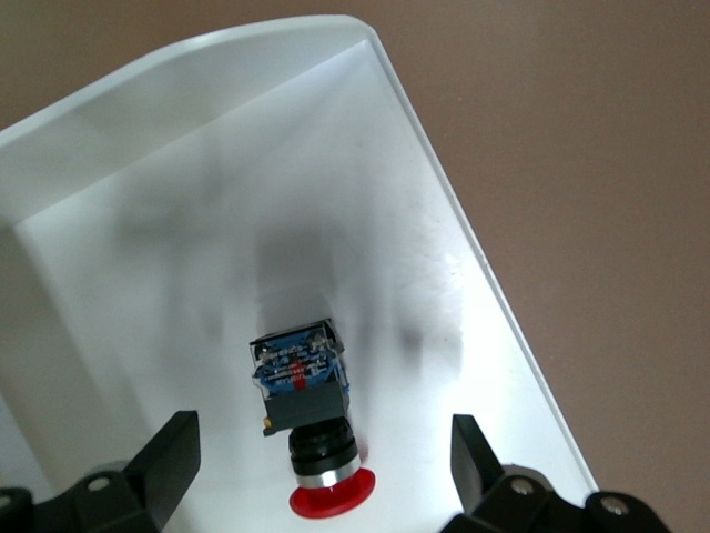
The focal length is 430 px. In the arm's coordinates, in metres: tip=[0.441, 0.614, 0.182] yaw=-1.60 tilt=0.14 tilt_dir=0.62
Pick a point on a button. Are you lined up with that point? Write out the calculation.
Button: at (305, 422)
Where the gripper would land: (335, 409)
Offset right in the image ≈ -0.013 m
Offset up in the image ≈ -0.006 m
Image right, in the arm's axes = (cos(yaw), sin(yaw)) = (cos(-1.60), sin(-1.60)) = (-0.029, -1.000)
Image up, in the arm's axes = (-sin(yaw), cos(yaw)) = (1.000, -0.029)
Move = offset right × image right + offset up × image up = -0.013 × (-0.029, -1.000) + (-0.006) × (1.000, -0.029) = (-0.006, 0.013) m
Target = tip + move = (0.441, 0.614) + (-0.006, 0.013) = (0.435, 0.627) m
Distance to move = √((-0.006)² + 0.013²) = 0.014 m
Lined up (within 0.02 m)? 0.014 < 0.02, so yes
